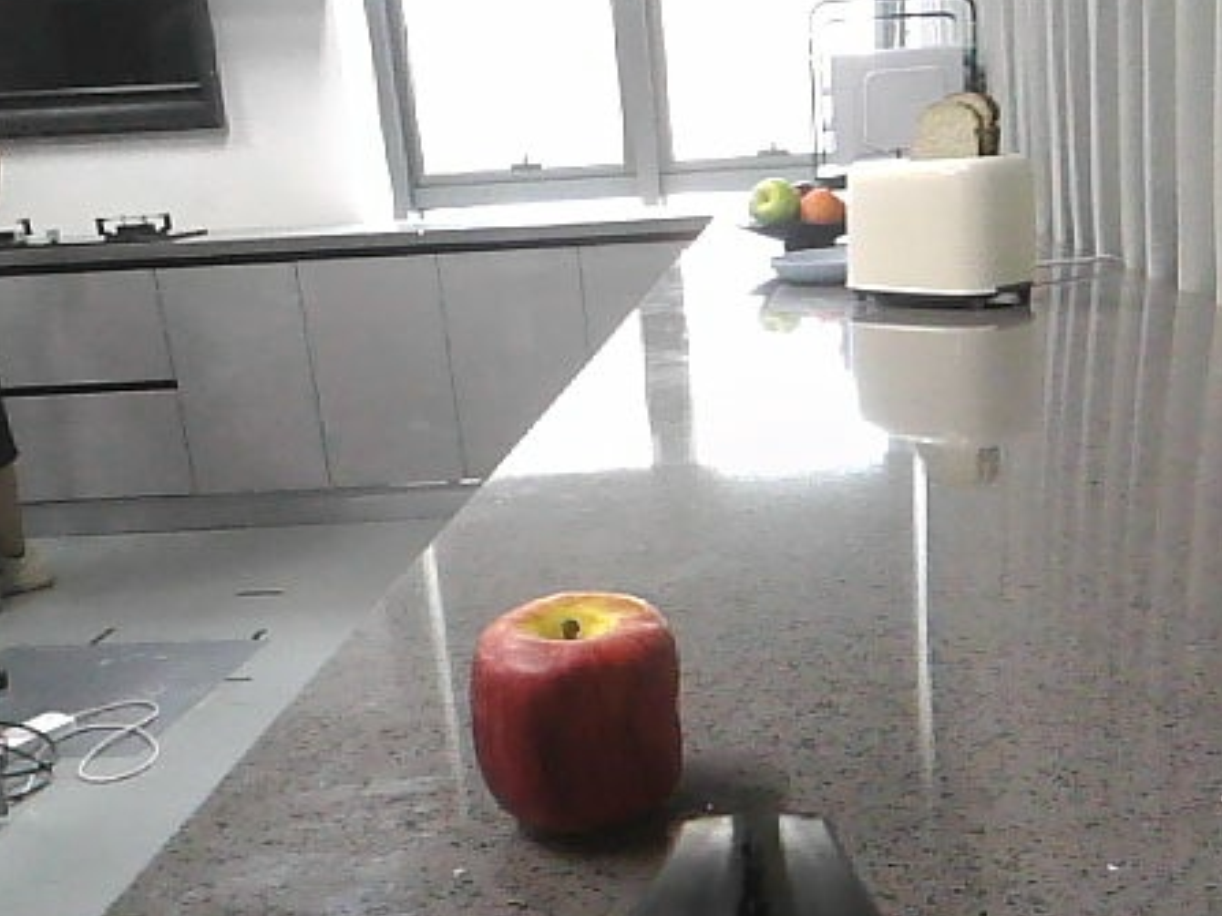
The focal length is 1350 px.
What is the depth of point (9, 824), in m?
2.48
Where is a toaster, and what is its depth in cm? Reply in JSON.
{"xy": [941, 222], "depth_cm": 163.7}
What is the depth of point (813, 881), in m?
0.10
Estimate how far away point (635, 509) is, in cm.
81.6
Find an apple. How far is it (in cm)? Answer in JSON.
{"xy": [575, 712], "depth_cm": 40.4}
